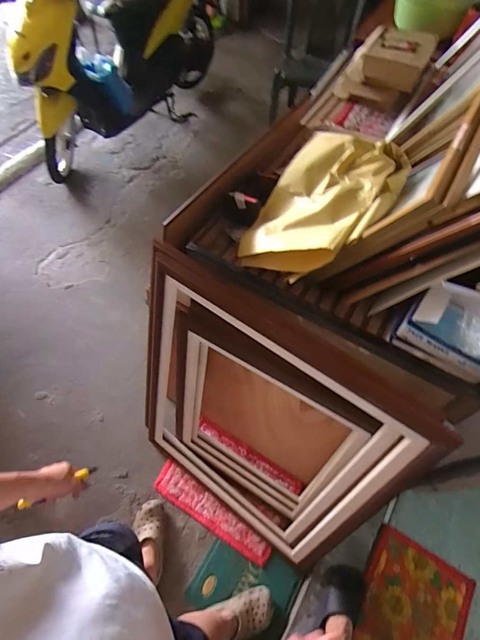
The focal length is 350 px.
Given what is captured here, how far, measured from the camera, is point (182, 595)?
3.755 feet

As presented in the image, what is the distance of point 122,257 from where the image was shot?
1877 mm

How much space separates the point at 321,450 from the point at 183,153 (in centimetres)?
224.8

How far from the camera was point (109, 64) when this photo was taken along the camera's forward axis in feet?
6.55

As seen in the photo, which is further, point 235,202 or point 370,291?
point 235,202

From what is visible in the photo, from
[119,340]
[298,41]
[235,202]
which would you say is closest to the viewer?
[235,202]

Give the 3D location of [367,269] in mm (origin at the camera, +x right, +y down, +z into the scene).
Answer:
(266, -106, 726)

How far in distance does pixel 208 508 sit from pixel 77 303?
116.2cm

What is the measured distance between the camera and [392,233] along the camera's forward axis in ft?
2.09

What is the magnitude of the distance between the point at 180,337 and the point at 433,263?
0.70 meters

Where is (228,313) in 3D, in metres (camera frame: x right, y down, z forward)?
(-0.026, -0.014, 0.790)

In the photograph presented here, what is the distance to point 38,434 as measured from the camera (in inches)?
56.28

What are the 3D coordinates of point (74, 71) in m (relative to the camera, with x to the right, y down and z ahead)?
(-0.980, -1.468, 2.064)

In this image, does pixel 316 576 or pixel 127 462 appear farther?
pixel 127 462

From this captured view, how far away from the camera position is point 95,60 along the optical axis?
1895mm

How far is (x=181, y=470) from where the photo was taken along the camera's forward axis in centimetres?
133.9

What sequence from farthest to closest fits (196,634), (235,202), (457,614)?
(457,614), (235,202), (196,634)

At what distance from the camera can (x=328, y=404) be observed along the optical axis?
2.594ft

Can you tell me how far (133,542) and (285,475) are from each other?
2.541ft

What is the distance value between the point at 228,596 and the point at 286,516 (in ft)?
1.01

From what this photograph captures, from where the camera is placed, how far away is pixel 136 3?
1.82 meters

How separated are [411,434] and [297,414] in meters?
0.41
